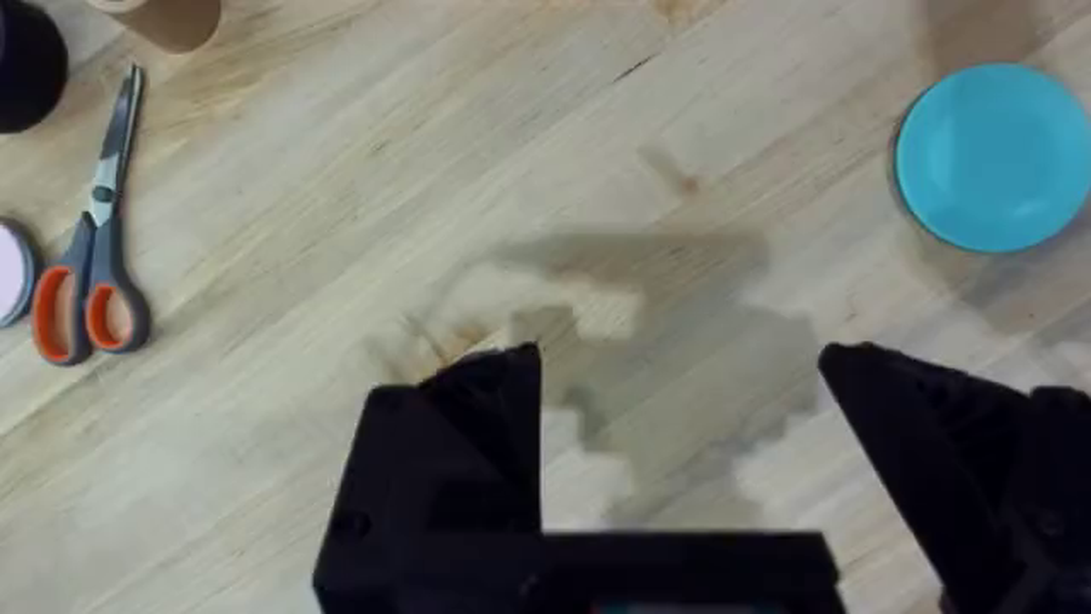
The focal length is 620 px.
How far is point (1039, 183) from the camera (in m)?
0.38
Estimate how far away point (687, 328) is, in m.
0.40
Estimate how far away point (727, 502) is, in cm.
39.7
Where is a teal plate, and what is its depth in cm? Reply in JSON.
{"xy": [994, 139], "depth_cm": 38.1}
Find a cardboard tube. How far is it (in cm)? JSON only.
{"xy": [176, 24], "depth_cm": 40.4}
